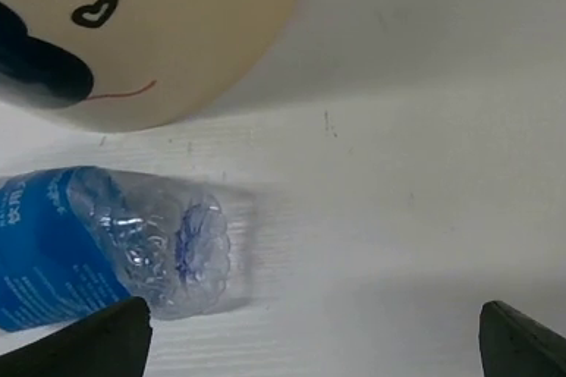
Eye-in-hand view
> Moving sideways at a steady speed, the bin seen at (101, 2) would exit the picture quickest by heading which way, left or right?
left
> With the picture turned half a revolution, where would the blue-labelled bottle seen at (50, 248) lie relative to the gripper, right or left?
right
